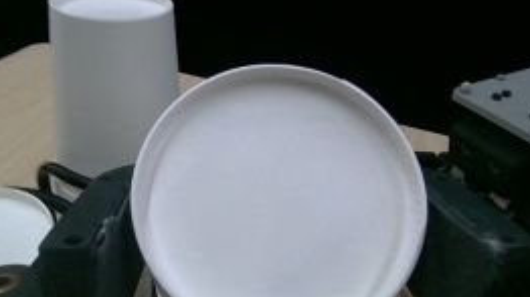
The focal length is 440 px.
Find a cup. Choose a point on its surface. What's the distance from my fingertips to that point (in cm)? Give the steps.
Where the fingertips would meet: at (267, 193), depth ~ 11.2 cm
Cup: at (280, 203), depth ~ 8.3 cm
Ahead = object depth - fingertip depth = 8.3 - 11.2 = -2.9 cm
Right of the fingertips ~ 0.0 cm
Down from the fingertips ~ 0.0 cm
Distance = sqrt(ahead**2 + right**2 + down**2) = sqrt((-2.9)**2 + 0.0**2 + 0.0**2) = 2.9 cm
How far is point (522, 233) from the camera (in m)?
0.07
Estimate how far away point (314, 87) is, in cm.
8.8
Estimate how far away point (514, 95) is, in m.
0.22
